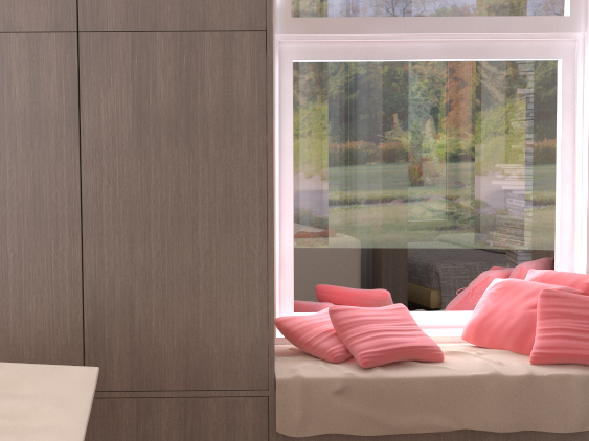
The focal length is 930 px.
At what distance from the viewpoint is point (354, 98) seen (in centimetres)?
410

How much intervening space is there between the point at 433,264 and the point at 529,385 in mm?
843

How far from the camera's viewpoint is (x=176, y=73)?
3.34 m

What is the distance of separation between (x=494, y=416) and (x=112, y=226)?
1.57 metres

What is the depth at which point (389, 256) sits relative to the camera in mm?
4164

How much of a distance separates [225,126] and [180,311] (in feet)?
2.29

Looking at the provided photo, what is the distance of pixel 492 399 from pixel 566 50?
1.62 metres

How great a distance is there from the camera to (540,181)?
4.18 meters

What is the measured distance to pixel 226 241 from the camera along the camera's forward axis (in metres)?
3.39

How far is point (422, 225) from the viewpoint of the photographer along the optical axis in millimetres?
4161

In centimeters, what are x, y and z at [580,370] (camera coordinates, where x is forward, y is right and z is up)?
(354, 107, -56)

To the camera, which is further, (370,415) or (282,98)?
(282,98)

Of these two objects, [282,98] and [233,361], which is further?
[282,98]

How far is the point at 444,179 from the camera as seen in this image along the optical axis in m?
4.15

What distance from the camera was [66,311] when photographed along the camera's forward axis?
3373mm

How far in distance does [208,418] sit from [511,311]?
1338mm

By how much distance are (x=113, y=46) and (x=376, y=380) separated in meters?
1.55

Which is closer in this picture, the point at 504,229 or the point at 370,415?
the point at 370,415

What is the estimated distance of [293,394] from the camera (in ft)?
11.2

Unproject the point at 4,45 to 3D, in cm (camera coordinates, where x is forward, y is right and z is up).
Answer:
(330, -105, 63)

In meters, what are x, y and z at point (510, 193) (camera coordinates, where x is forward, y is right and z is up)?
(4.18, 0.96, 0.12)
